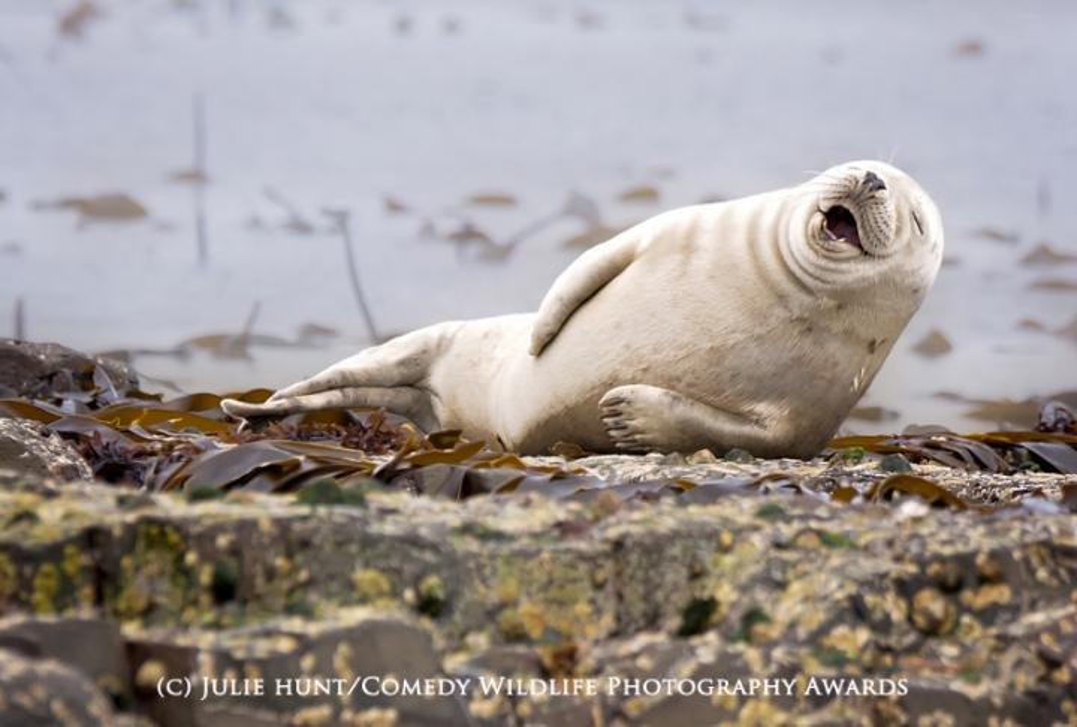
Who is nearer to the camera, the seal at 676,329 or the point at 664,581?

the point at 664,581

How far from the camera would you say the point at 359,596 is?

1.43 meters

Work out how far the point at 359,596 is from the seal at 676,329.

1.07 meters

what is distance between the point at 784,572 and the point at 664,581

0.11 meters

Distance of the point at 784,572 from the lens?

1.47 meters

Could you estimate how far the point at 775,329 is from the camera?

2.37 meters

